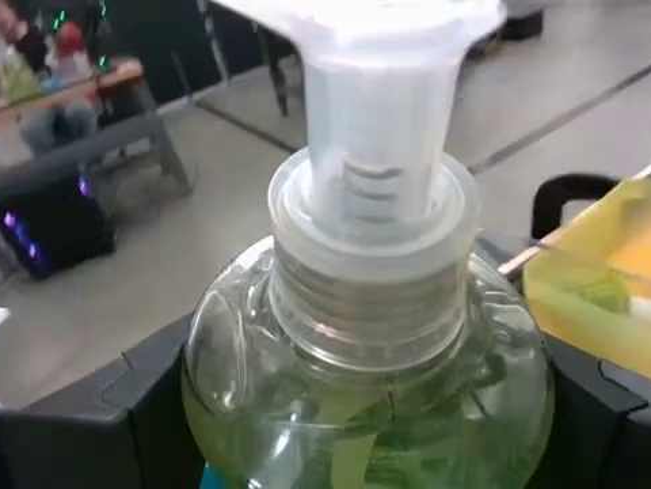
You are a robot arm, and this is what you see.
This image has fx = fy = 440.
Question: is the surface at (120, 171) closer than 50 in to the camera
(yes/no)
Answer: No

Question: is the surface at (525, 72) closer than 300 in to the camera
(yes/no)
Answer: Yes

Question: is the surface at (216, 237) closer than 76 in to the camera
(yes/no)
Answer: No

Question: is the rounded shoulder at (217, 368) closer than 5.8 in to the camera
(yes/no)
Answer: Yes

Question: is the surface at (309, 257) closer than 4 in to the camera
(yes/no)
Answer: Yes

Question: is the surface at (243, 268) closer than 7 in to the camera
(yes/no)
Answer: Yes

